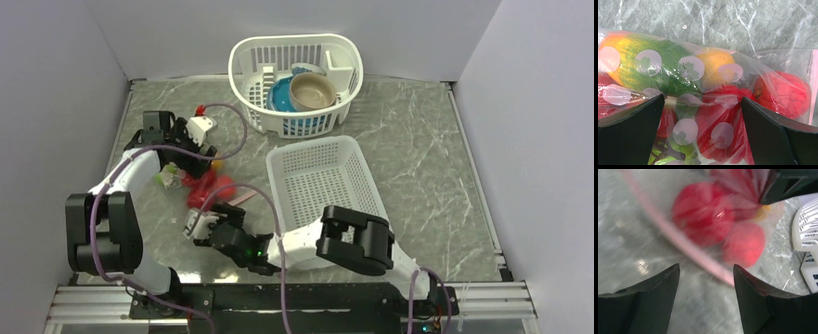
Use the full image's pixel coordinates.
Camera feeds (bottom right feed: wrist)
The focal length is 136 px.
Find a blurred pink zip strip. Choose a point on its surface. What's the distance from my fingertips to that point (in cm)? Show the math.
Where the fingertips would meet: pixel (705, 267), depth: about 14.9 cm
Blurred pink zip strip: pixel (684, 243), depth: about 18.5 cm
Ahead = object depth - fingertip depth = 18.5 - 14.9 = 3.6 cm
Right of the fingertips: about -3.1 cm
Down from the fingertips: about -2.9 cm
Total distance = sqrt(ahead^2 + right^2 + down^2) = sqrt(3.6^2 + (-3.1)^2 + (-2.9)^2) = 5.6 cm
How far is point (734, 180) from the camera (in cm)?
15.3
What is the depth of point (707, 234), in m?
0.148
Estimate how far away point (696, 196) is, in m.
0.137
